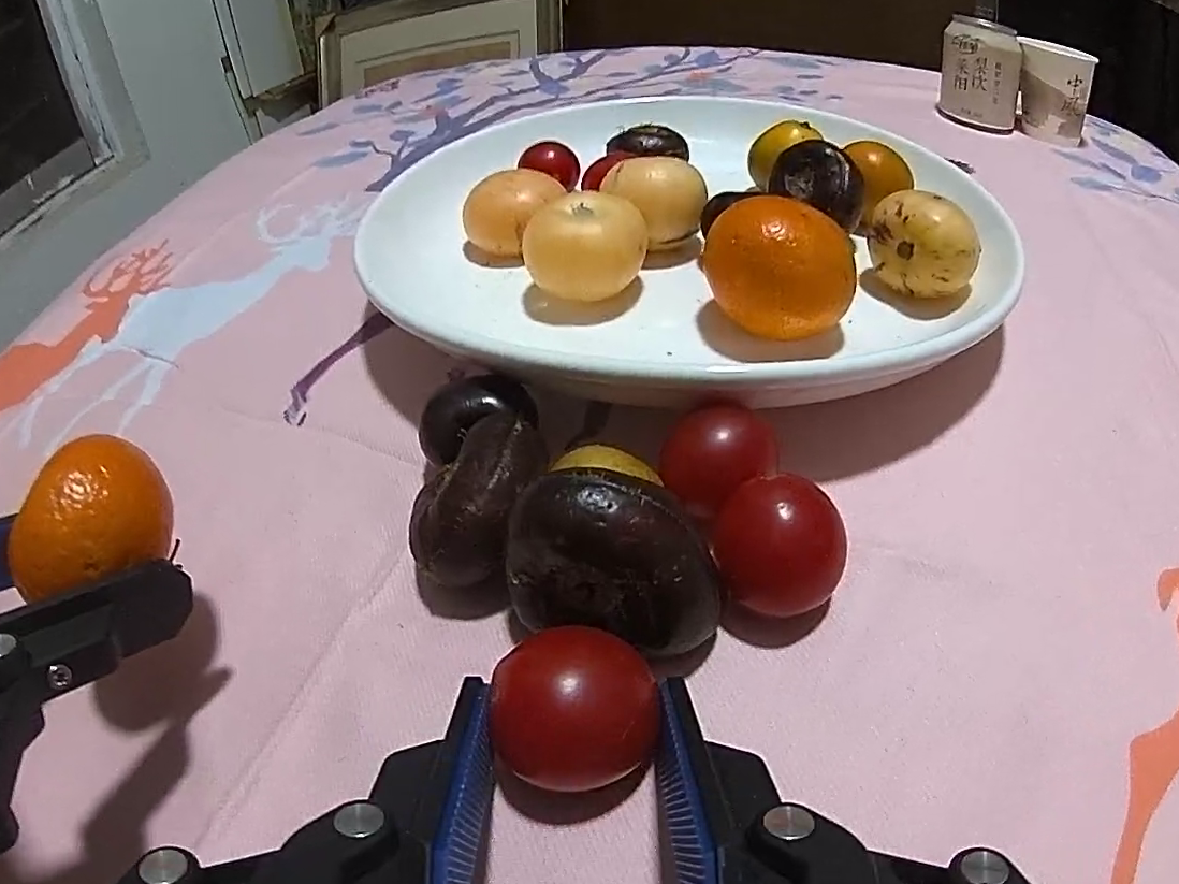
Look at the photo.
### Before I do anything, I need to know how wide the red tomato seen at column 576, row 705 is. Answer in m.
0.030 meters

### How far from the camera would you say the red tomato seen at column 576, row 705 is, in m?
0.109 meters

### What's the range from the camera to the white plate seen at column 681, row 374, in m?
0.147 meters

